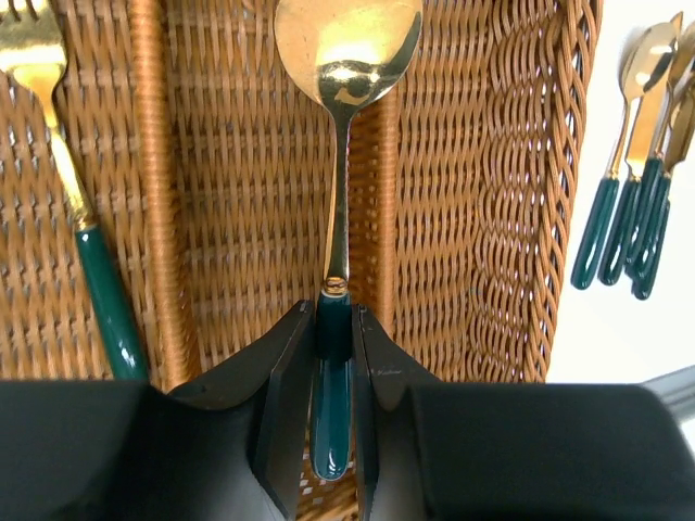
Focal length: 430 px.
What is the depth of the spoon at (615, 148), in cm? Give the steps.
Real size: about 17.4 cm
Opposite edges: (571, 276), (660, 22)
Apparent size = sqrt((660 - 571)^2 + (276 - 22)^2) = 269 px
Depth = focal length * real size / apparent size = 430 * 17.4 / 269 = 27.8 cm
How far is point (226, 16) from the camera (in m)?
0.179
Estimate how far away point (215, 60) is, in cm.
18.3
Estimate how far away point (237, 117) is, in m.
0.191
